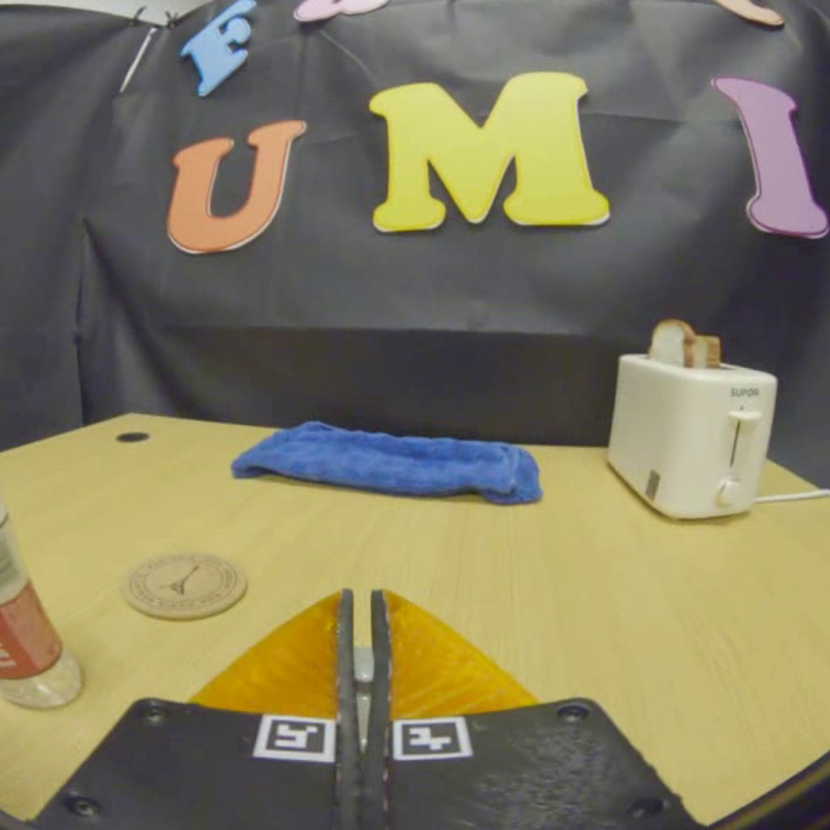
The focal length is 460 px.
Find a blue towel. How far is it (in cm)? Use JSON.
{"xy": [388, 461], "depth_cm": 54.8}
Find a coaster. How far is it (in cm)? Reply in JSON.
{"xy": [185, 584], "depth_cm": 28.2}
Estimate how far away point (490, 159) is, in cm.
60.7
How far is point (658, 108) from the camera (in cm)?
45.9
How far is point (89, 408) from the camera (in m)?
0.943
